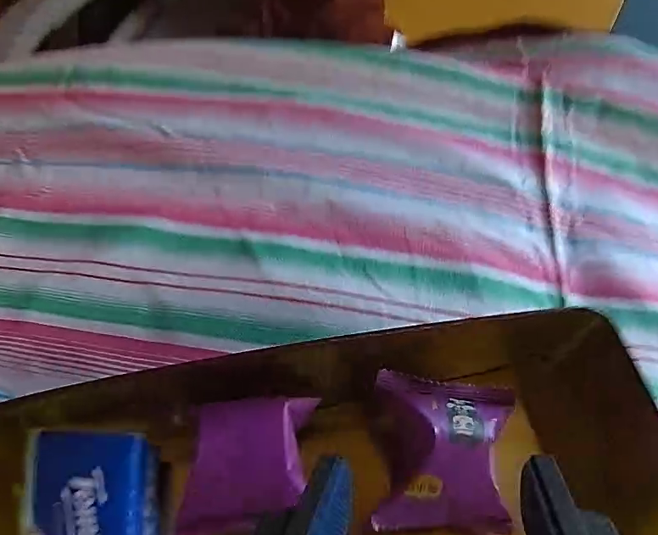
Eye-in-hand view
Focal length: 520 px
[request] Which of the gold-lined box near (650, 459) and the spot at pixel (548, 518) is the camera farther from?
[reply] The gold-lined box near (650, 459).
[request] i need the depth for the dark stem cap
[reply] Can't see any dark stem cap.
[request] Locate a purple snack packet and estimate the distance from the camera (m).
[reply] (447, 459), 0.17 m
